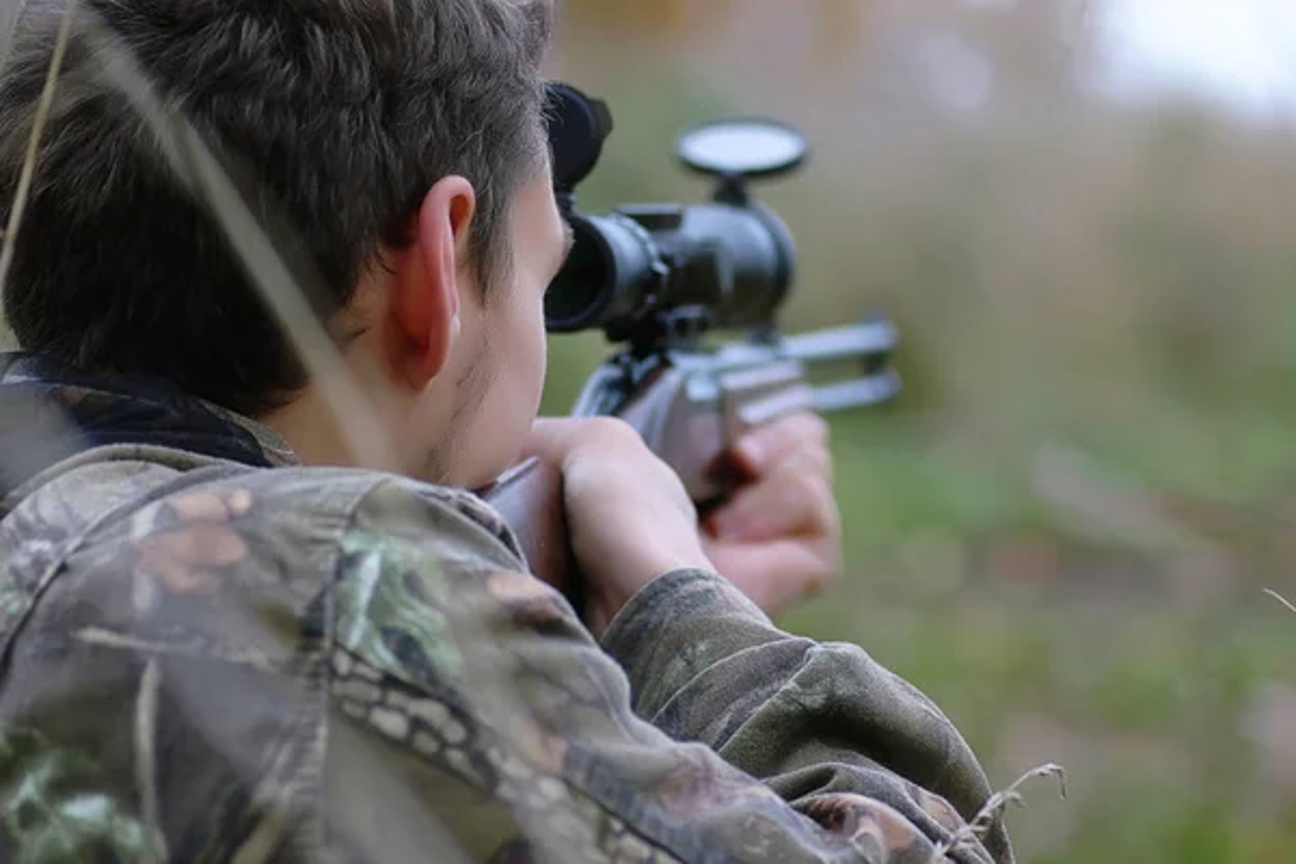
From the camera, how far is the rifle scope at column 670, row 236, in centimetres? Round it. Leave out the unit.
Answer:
152
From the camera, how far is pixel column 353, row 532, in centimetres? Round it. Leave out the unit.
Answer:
102
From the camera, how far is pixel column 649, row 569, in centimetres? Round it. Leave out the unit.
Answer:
128
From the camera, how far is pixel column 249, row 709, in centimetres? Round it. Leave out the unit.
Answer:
100
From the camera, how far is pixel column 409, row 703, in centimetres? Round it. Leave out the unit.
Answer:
101
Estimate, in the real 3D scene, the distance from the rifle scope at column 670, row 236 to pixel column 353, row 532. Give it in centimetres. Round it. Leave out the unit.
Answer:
53
